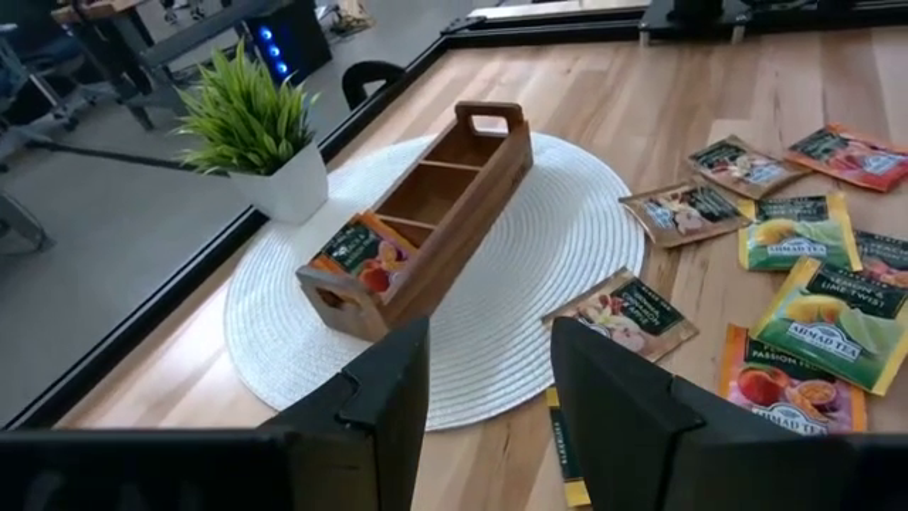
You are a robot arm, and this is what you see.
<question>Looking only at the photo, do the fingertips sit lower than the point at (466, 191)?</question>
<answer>yes</answer>
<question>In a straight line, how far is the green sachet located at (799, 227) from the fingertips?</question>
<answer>31.6 centimetres</answer>
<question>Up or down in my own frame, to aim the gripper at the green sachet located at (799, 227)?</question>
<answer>down</answer>
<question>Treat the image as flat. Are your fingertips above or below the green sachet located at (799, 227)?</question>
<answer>below</answer>
